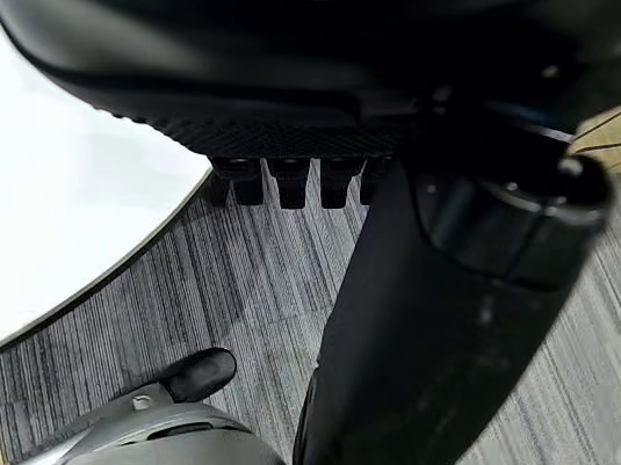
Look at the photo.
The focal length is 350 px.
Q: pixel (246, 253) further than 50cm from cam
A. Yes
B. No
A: A.
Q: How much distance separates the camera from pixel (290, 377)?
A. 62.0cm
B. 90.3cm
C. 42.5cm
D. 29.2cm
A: A.
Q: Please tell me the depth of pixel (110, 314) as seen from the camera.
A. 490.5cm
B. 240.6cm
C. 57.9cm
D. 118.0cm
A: C.
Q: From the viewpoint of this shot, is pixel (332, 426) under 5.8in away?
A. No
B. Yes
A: B.
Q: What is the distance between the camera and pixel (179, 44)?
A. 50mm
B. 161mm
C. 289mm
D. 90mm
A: A.
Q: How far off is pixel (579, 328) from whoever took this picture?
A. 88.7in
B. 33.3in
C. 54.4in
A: B.
